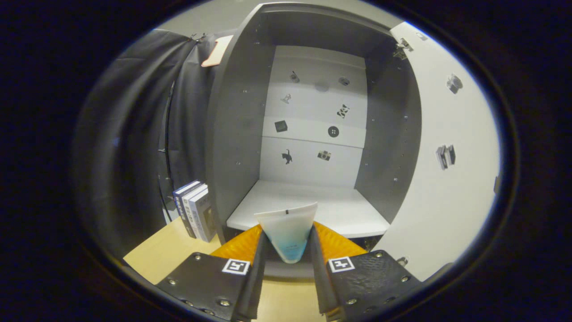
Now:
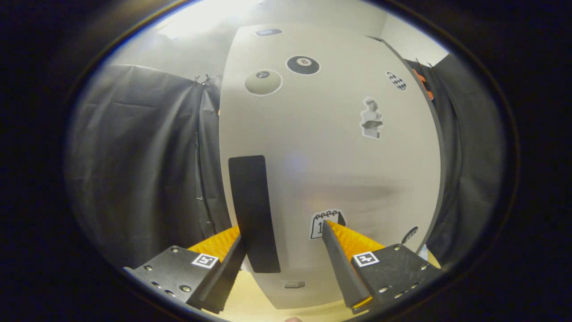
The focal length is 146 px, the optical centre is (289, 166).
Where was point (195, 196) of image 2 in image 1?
[157, 147]
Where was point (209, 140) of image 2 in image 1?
[184, 88]
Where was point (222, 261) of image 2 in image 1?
on the gripper
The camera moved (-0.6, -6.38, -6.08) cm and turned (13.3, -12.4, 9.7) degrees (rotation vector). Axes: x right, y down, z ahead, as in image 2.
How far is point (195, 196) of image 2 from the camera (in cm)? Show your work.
Same point in image 1: (157, 147)
Lens distortion: too large to triangulate
Depth by eye ≈ 71.4 cm
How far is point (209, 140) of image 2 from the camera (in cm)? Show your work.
Same point in image 1: (184, 88)
Lens distortion: too large to triangulate
Depth by eye ≈ 75.0 cm
